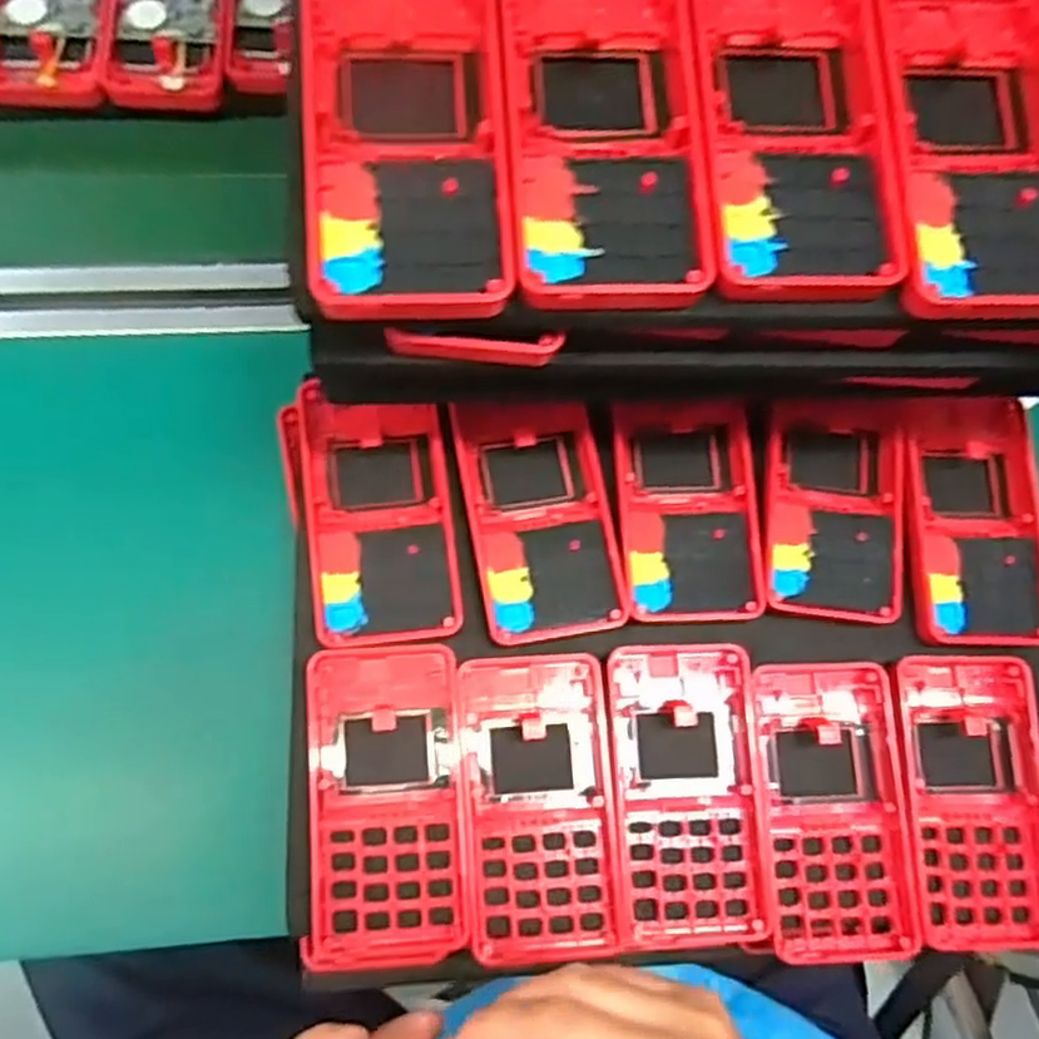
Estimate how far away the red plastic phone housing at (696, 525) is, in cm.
38.6
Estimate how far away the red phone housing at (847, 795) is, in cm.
36.2
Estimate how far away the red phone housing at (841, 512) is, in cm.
39.4
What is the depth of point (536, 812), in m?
0.347
